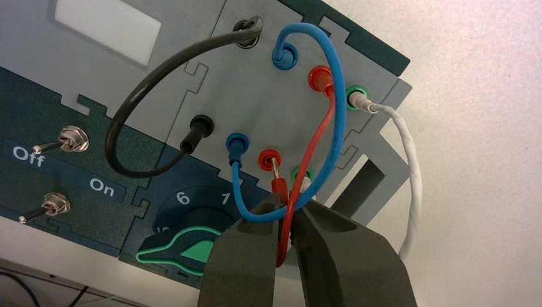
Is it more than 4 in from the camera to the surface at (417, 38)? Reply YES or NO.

YES

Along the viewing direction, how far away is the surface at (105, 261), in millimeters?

330

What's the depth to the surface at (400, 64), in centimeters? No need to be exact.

15

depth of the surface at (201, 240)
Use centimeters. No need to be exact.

17

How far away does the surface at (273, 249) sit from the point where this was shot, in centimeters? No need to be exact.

8

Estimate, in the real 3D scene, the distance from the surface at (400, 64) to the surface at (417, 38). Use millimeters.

101

